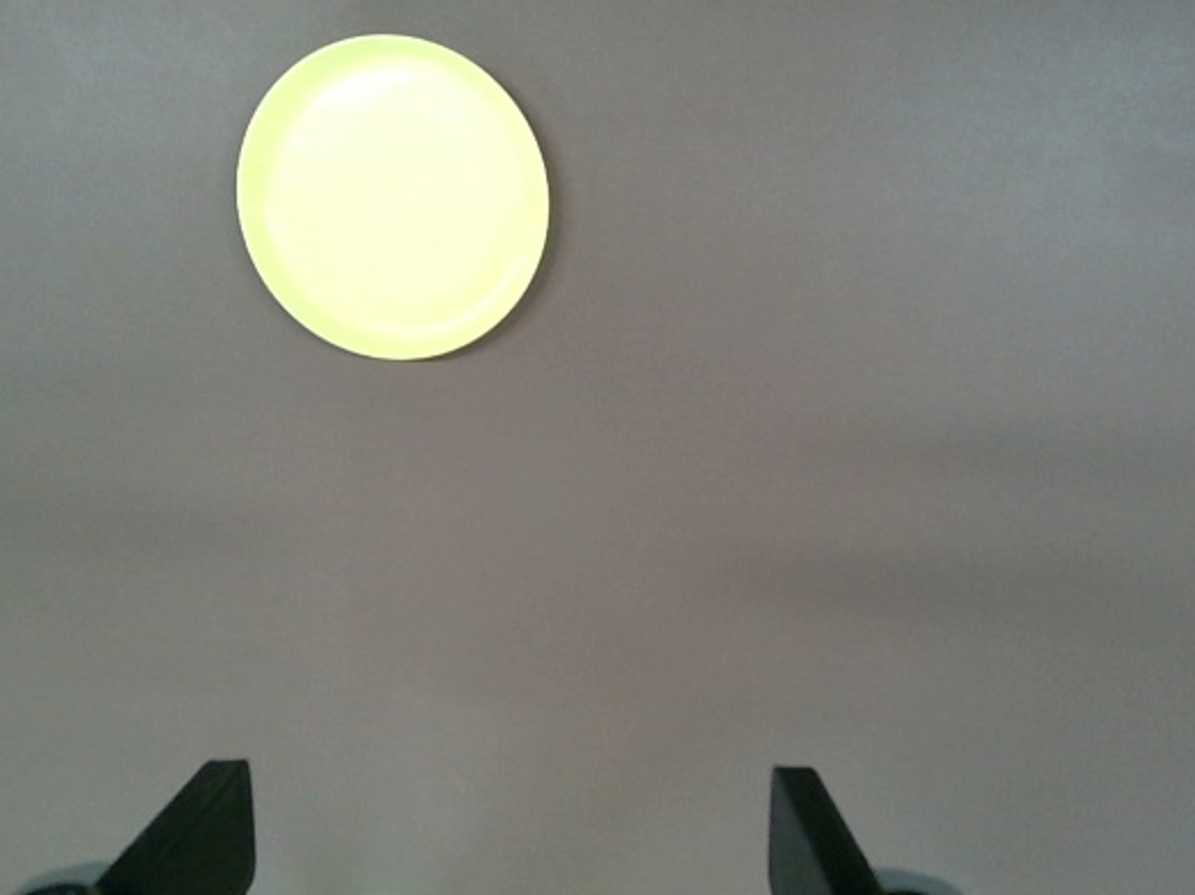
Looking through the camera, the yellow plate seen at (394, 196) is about 53.1 centimeters away.
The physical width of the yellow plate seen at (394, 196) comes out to 18.6 centimeters.
